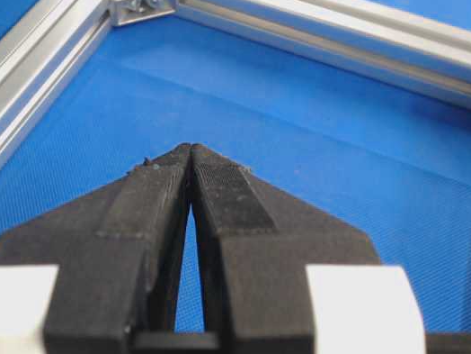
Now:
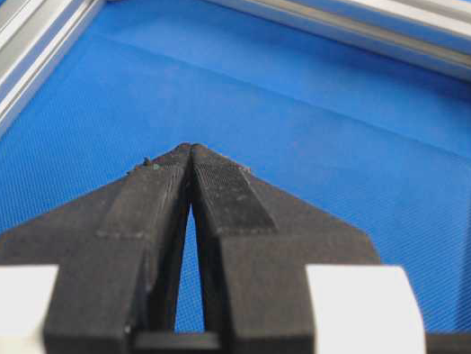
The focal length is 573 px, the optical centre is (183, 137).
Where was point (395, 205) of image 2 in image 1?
[394, 231]
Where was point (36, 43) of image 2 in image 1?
[43, 67]
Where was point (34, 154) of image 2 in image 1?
[39, 176]
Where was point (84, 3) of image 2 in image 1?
[91, 28]
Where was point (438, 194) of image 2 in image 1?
[437, 220]
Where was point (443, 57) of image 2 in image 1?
[443, 85]
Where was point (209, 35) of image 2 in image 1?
[213, 61]
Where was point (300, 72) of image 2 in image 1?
[302, 98]
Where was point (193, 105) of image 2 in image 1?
[196, 130]
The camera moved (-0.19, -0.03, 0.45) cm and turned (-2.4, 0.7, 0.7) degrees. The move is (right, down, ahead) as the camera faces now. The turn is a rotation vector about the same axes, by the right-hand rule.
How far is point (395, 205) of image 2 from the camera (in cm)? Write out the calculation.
In image 1: (394, 231)
Lens distortion: small
With the camera's turn undone = (394, 231) rotated by (2.4, -0.7, -0.7) degrees = (386, 204)
Parallax in x = 386 - 395 = -9 px, too small to triangulate
Depth ~ 25.4 cm
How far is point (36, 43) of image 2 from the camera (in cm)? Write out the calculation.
In image 1: (43, 67)
Lens distortion: small
With the camera's turn undone = (43, 67) rotated by (2.4, -0.7, -0.7) degrees = (34, 44)
Parallax in x = 34 - 36 = -2 px, too small to triangulate
Depth ~ 27.8 cm
